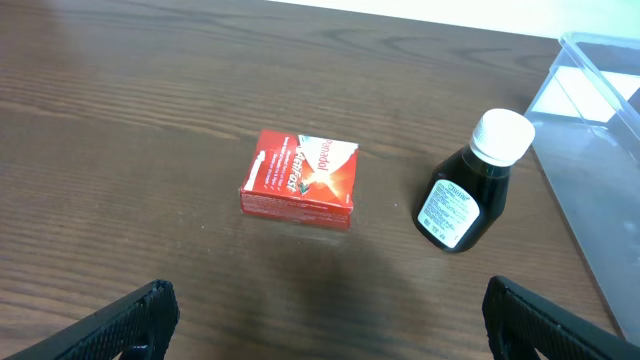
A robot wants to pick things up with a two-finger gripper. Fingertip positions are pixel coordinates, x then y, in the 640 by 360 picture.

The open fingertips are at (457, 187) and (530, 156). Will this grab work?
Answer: Yes

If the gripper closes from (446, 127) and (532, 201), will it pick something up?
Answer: Yes

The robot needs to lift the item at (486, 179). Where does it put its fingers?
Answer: [[429, 135], [546, 194]]

